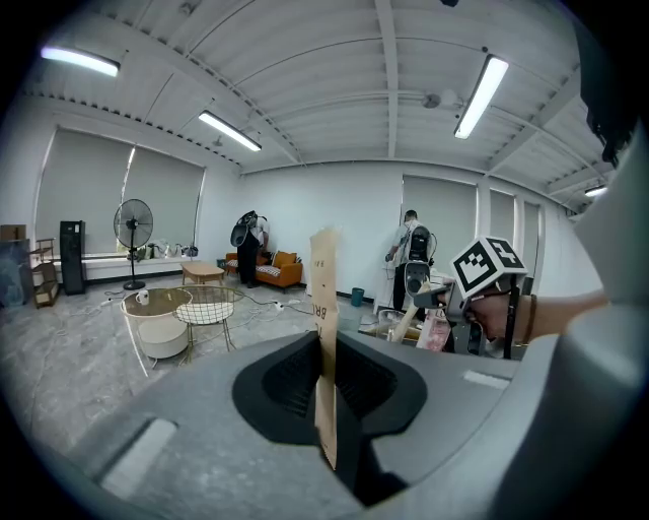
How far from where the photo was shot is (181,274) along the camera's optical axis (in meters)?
2.66

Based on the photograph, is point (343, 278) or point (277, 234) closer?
point (343, 278)

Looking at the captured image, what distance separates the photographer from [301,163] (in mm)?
3028

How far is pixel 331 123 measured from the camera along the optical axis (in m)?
1.96

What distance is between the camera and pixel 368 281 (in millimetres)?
2832

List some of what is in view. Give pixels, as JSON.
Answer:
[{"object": "packaged toothbrush", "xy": [326, 288]}]

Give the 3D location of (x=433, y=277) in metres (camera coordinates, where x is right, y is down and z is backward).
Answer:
(1.725, 0.303, -2.070)

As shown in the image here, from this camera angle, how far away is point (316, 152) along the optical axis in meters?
2.89

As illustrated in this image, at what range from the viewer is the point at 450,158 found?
198.8cm

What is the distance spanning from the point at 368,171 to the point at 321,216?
1326mm

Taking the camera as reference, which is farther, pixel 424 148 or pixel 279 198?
pixel 279 198

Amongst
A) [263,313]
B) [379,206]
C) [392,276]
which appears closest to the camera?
[263,313]

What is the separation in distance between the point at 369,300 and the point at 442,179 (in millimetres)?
2762

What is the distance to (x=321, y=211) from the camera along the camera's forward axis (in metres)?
3.10

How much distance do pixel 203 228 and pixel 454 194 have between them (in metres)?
5.63

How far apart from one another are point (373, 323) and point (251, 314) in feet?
5.48

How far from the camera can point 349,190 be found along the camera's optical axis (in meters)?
2.89

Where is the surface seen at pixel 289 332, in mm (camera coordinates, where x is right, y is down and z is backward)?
(-370, 835, -1600)
